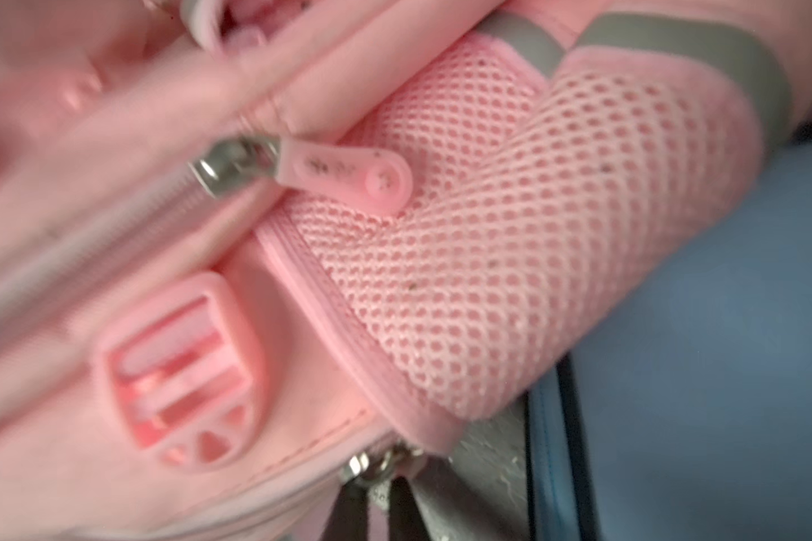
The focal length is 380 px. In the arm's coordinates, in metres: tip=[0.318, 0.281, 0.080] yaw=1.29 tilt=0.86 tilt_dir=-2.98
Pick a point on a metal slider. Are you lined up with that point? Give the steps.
Metal slider: pixel (373, 467)
Spot straight below the gripper: (452, 453)
Offset right in the picture ≈ 0.004 m
Offset up in the picture ≈ 0.006 m, ignoring height (the point only appears below the landing spot because of the viewpoint)
Picture right, in the arm's axes = (cos(yaw), sin(yaw)) = (cos(1.29), sin(1.29)) = (0.277, 0.961)
Picture up, in the arm's axes = (-sin(yaw), cos(yaw)) = (-0.961, 0.277)
Move = offset right × picture right + offset up × picture up = 0.004 × (0.277, 0.961) + 0.006 × (-0.961, 0.277) = (-0.005, 0.006) m
Target = tip + move = (0.318, 0.281) + (-0.005, 0.006) = (0.313, 0.287) m
Distance to move = √((-0.005)² + 0.006²) = 0.008 m
Lined up (within 0.02 m)? 0.008 < 0.02, so yes
